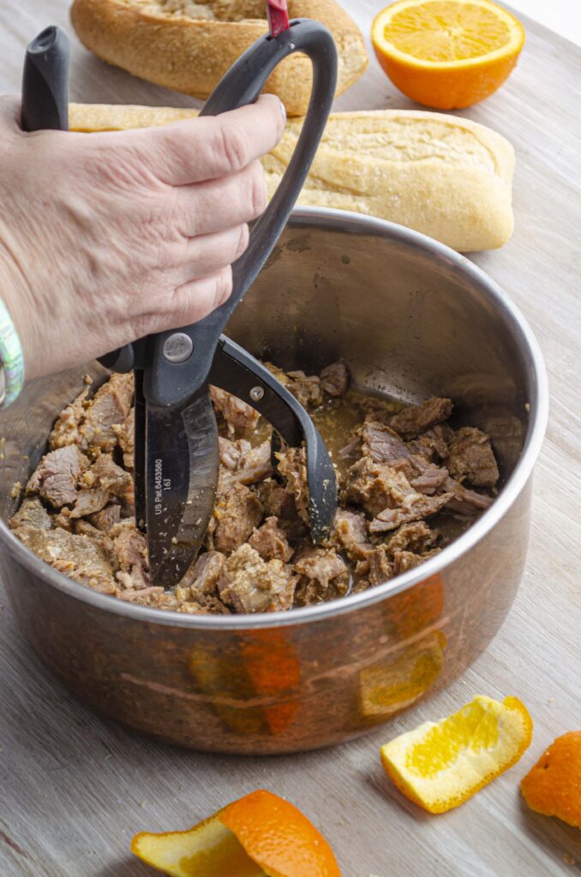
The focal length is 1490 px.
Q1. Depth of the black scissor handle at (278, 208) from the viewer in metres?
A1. roughly 0.545 m

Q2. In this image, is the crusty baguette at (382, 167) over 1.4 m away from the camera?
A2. nope

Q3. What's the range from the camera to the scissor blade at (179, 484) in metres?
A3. roughly 0.571 m

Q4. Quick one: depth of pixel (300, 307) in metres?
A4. roughly 0.688 m

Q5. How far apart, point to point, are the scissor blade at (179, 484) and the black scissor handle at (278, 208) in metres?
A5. roughly 0.112 m

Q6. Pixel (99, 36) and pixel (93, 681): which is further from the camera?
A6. pixel (99, 36)

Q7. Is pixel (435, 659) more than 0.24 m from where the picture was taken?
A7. yep

